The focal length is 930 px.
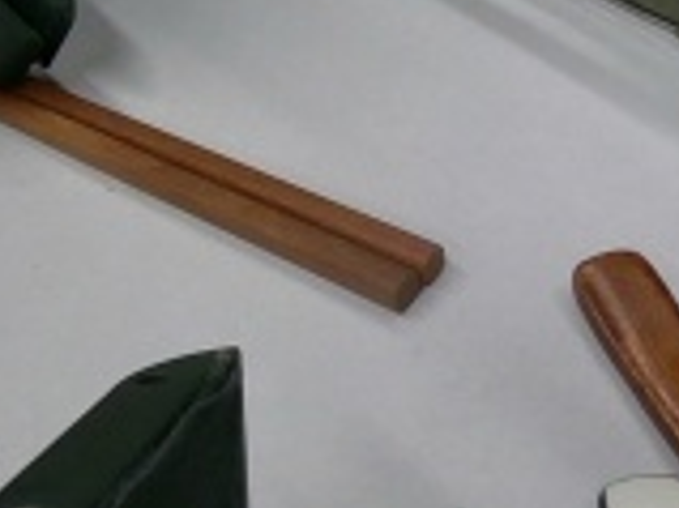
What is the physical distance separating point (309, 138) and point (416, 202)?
0.035 m

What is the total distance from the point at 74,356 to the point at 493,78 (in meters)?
0.116

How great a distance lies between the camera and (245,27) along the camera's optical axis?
10.27 inches

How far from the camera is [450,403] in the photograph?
0.165m

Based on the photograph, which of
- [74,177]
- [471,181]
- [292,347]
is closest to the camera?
[292,347]

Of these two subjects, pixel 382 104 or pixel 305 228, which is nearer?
pixel 305 228

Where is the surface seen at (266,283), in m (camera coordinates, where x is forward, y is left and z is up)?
(0.194, 0.014, -0.006)

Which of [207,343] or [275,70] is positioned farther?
[275,70]

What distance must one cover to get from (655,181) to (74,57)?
0.157 metres

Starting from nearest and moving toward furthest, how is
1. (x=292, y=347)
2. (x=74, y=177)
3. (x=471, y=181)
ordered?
1. (x=292, y=347)
2. (x=471, y=181)
3. (x=74, y=177)

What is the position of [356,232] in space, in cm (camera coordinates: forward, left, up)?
(19.3, -0.4, 0.4)

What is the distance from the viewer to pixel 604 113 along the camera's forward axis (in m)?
0.213

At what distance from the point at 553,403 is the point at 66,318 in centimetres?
10.0

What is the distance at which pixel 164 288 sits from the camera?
0.649 ft

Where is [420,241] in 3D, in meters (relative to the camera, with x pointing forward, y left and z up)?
(0.189, -0.017, 0.002)

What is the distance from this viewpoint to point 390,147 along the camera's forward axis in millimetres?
217

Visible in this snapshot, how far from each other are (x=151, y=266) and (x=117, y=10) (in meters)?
0.103

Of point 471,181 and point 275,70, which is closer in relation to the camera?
point 471,181

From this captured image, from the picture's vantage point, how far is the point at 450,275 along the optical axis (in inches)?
7.34

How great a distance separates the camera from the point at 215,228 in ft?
0.683

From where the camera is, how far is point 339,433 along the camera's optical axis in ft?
0.543

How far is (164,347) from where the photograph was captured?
0.612 feet

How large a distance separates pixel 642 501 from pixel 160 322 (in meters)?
0.101
